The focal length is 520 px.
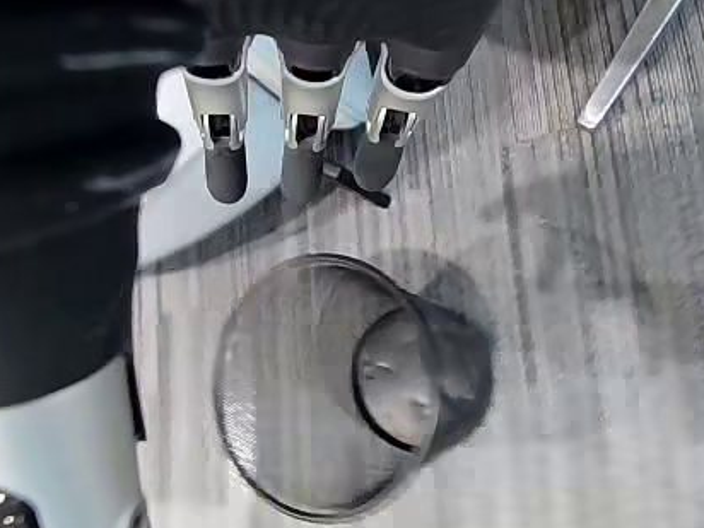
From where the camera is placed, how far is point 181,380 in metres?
0.84

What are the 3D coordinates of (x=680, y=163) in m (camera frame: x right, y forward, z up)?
(0.312, 0.534, 0.097)

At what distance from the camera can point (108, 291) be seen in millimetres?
58

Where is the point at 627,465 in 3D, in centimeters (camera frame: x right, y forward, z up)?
(25.9, 52.3, -19.1)

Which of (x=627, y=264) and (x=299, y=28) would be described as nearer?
(x=299, y=28)

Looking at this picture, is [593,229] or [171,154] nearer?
[171,154]

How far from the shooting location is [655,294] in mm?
532

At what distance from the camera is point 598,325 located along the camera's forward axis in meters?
0.55

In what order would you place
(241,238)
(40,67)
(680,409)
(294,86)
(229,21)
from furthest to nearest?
(241,238) > (680,409) > (294,86) > (229,21) > (40,67)

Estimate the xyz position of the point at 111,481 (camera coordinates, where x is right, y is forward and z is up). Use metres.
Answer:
(-0.032, 0.066, -0.029)

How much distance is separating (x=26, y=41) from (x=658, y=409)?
0.59 metres

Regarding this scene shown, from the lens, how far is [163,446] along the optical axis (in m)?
0.84

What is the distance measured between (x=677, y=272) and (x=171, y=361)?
2.351 ft

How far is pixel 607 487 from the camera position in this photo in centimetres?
52.8

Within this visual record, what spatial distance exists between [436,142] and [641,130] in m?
0.21

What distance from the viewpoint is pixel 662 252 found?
53.4cm

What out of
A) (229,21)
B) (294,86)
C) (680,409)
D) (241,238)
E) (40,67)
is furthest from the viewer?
(241,238)

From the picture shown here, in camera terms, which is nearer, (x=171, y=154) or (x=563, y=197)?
(x=171, y=154)

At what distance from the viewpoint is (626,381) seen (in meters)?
0.53

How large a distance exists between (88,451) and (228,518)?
79.0 centimetres

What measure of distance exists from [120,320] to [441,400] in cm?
43.3

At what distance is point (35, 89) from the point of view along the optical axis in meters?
0.04
